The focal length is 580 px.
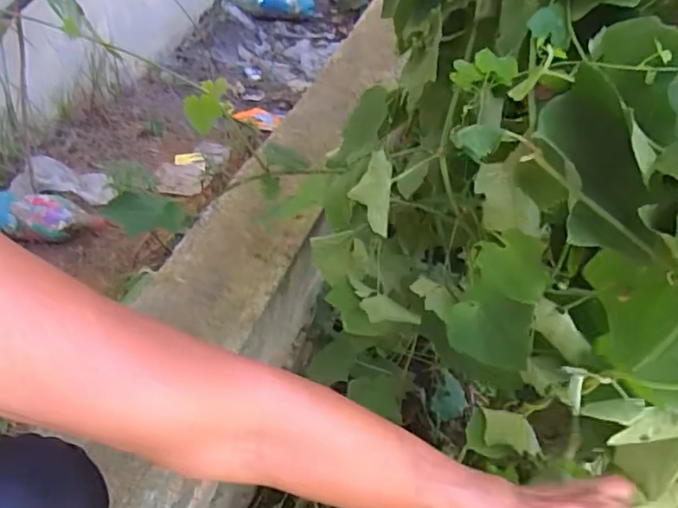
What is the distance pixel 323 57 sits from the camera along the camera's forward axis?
1.825 m

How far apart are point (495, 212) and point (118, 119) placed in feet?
4.125

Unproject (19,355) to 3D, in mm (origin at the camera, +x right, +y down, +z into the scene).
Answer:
(-120, 38, 217)

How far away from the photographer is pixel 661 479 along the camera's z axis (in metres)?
0.390

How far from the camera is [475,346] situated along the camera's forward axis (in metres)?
0.442

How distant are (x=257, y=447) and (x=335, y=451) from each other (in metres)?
0.045

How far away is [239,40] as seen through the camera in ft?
6.192

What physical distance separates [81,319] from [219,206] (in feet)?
2.374

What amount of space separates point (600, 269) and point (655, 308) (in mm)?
39

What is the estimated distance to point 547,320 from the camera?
15.88 inches

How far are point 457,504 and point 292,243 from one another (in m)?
0.601

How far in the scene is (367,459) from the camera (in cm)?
33.4

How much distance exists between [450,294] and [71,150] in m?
1.179

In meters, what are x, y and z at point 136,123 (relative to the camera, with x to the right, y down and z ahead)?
(-0.506, -0.327, 1.444)

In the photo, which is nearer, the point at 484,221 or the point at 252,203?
the point at 484,221

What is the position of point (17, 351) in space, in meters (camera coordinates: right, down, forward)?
(-0.120, 0.036, 0.216)

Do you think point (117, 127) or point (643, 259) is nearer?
point (643, 259)

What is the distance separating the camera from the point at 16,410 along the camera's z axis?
23.5cm

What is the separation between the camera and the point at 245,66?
71.17 inches

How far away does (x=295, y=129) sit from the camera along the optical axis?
1.129 meters

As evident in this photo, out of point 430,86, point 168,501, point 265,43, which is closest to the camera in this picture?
point 430,86

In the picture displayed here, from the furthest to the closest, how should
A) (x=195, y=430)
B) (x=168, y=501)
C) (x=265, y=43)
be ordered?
(x=265, y=43) → (x=168, y=501) → (x=195, y=430)

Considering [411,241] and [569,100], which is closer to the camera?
[569,100]
